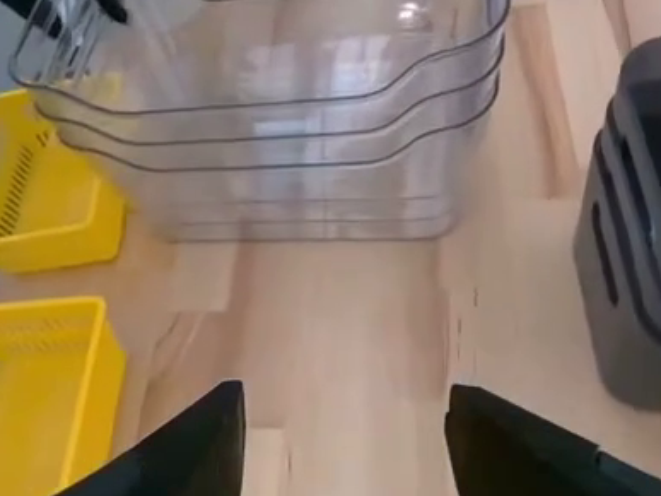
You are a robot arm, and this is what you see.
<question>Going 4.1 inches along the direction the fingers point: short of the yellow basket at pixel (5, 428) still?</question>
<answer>Yes</answer>
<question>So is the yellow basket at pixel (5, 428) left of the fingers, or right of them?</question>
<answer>Left</answer>
